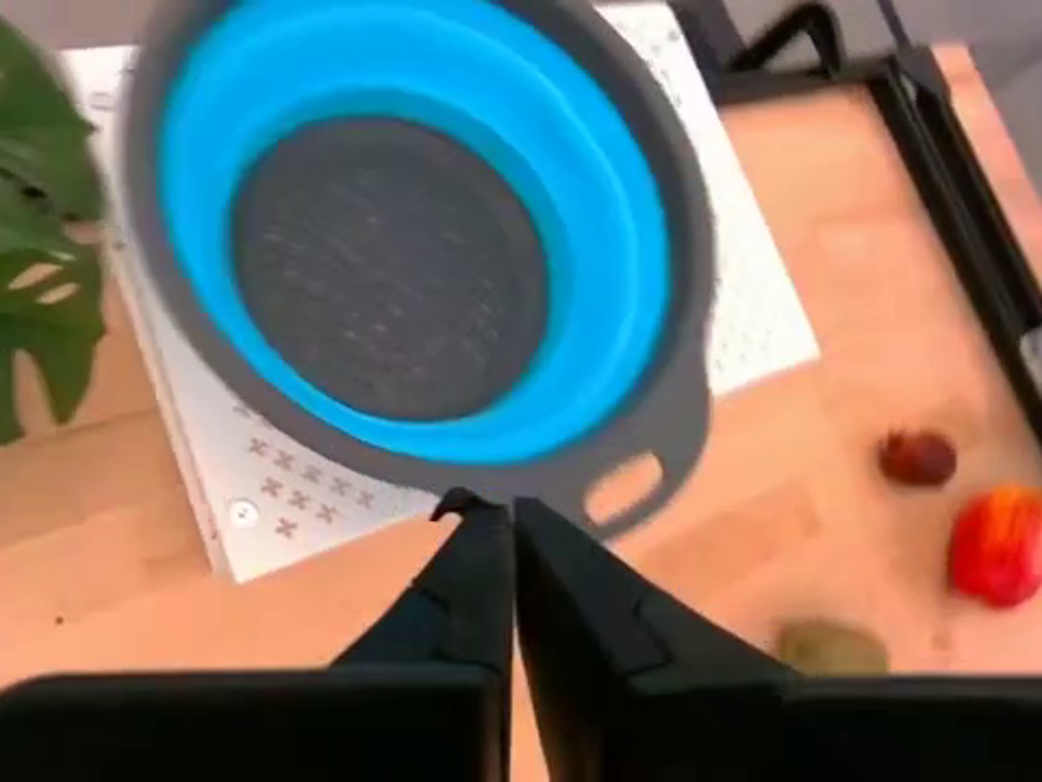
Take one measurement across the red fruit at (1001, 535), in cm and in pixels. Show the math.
Actual size ≈ 9.4 cm
Edges: (1001, 487), (1001, 607)
Size in pixels = 607 − 487 = 120 px
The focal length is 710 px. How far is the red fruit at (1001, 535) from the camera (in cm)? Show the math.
Depth = focal length × actual size ÷ size in pixels = 710 × 9.4 ÷ 120 = 55.6 cm
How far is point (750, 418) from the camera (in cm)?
52.9
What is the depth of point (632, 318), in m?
0.263
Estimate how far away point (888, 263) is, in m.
0.626
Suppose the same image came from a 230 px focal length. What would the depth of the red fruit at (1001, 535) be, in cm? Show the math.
Depth = focal length × actual size ÷ size in pixels = 230 × 9.4 ÷ 120 = 18.0 cm
